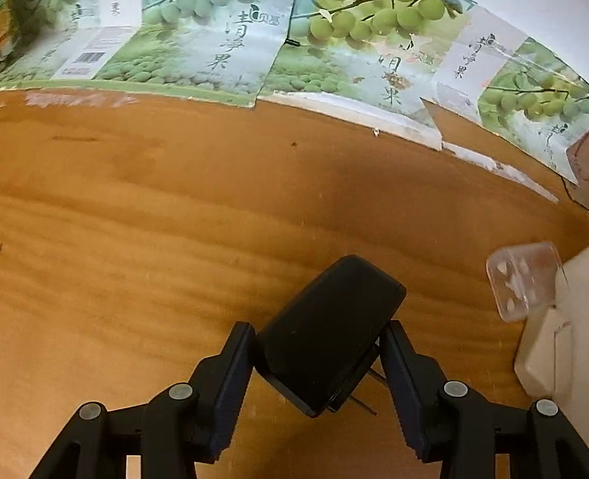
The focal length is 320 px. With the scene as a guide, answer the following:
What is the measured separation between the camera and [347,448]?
13.7 centimetres

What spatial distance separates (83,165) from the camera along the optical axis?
0.180 meters

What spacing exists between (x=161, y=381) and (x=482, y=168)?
28.5cm

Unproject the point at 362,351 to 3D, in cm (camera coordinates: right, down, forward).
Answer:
(2.2, 3.7, 10.0)

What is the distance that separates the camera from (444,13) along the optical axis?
0.676 feet

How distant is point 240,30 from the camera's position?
0.259m

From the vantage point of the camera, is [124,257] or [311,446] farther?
[124,257]

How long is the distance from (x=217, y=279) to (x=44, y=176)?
150 mm

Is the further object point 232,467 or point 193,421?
point 232,467

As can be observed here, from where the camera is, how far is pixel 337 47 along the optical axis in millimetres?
267

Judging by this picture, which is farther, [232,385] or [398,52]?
[398,52]

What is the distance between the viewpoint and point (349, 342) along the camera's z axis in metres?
0.102

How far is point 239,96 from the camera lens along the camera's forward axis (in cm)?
22.3

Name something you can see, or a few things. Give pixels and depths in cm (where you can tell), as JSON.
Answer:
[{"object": "clear plastic box", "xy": [522, 280]}, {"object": "black plug adapter", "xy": [330, 332], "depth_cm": 10.3}, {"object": "bench", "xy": [107, 238], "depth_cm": 16.3}]

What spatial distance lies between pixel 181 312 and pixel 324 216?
0.325 ft

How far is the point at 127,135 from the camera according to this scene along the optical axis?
19.4 centimetres

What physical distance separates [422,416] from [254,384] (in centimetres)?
10.0

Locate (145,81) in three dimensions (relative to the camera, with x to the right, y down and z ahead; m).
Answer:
(-0.124, -0.129, 0.219)
